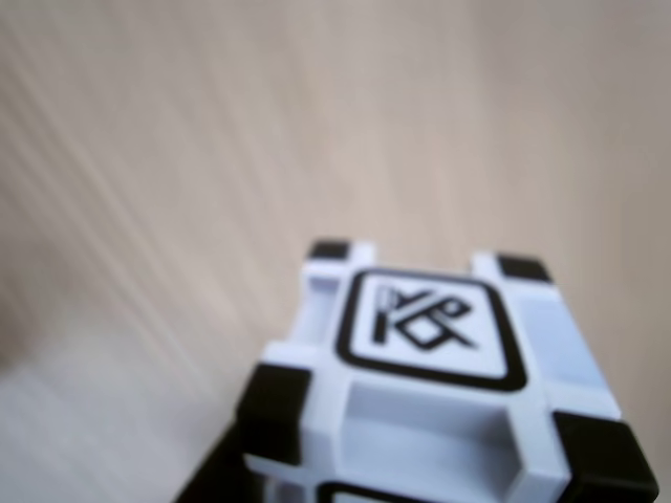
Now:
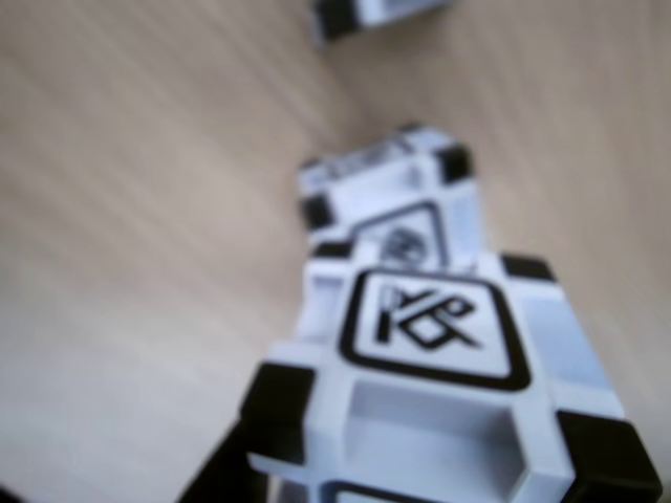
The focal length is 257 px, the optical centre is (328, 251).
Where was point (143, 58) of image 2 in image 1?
out of view
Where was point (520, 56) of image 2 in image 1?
out of view
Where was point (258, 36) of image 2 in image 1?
out of view
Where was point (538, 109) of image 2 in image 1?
out of view
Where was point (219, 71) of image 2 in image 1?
out of view
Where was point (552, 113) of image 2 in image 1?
out of view
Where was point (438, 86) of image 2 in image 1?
out of view
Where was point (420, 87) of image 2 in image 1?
out of view
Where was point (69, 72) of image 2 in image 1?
out of view
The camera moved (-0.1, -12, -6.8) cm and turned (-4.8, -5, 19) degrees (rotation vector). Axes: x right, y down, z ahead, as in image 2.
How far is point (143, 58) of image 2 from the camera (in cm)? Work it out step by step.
Match in image 1: out of view, so can't triangulate
Estimated depth ≈ 9.9 cm
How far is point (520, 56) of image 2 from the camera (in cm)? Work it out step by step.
Match in image 1: out of view, so can't triangulate
Estimated depth ≈ 11.6 cm
